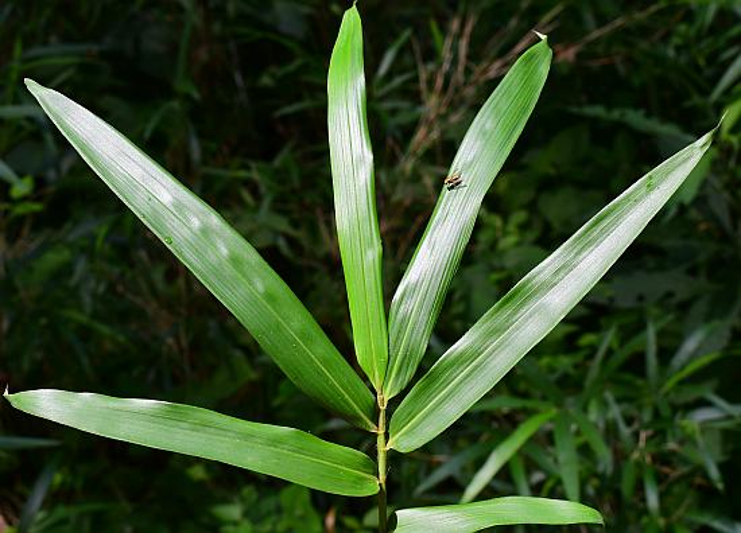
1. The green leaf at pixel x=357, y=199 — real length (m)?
Approximately 0.170m
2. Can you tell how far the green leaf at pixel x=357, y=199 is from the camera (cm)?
Approximately 62.3cm
